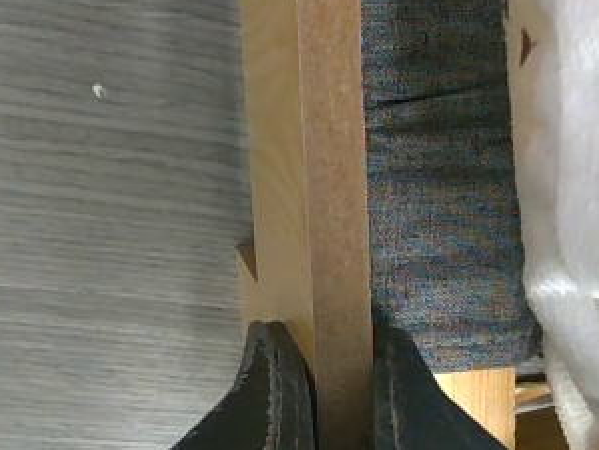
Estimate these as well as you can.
Under 10 inches from the camera, point x=376, y=81?
[1] No
[2] Yes
Answer: 2
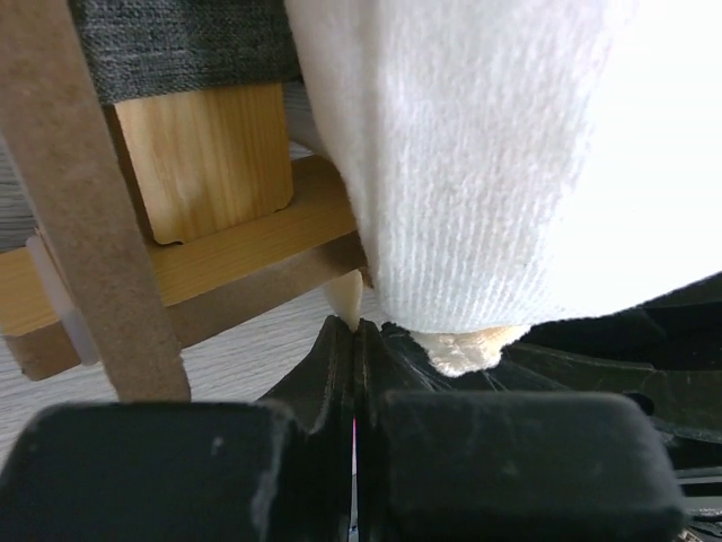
Under 5 inches from the camera, point x=77, y=259?
[1] Yes
[2] No
Answer: 1
